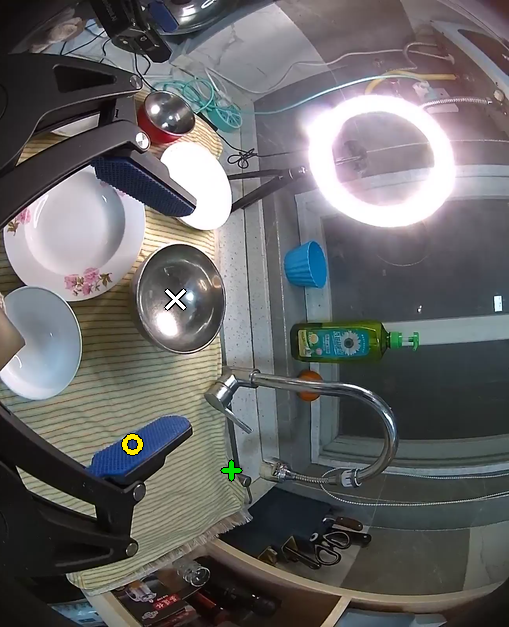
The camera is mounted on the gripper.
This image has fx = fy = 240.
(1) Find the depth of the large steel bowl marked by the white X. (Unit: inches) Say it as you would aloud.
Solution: Thirteen inches
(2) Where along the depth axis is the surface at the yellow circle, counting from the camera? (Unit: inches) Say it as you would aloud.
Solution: Three inches
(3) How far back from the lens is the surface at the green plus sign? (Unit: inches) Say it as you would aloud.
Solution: Seventeen inches
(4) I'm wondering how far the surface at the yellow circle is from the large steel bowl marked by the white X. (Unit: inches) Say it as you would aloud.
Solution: Eleven inches
